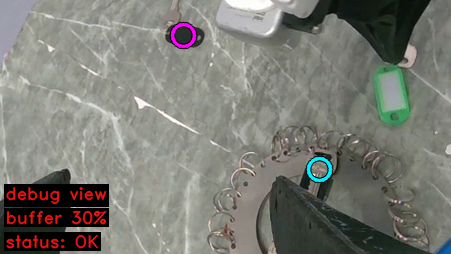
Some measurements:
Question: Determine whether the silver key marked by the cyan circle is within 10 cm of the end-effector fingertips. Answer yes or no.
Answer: No

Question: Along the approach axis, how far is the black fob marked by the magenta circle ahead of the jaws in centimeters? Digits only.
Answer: 28.9

